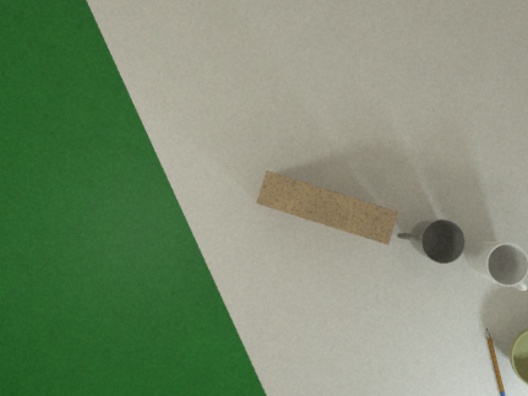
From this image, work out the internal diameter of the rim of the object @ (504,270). 0.07 m
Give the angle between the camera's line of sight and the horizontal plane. 89 degrees
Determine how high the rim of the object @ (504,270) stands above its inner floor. 0.09 m
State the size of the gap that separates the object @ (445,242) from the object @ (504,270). 0.04 m
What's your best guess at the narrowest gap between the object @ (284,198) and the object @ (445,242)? 0.03 m
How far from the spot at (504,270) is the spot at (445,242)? 0.12 m
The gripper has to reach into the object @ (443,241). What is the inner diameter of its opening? 0.08 m
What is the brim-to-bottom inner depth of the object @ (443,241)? 0.08 m
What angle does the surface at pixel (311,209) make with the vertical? 90 degrees
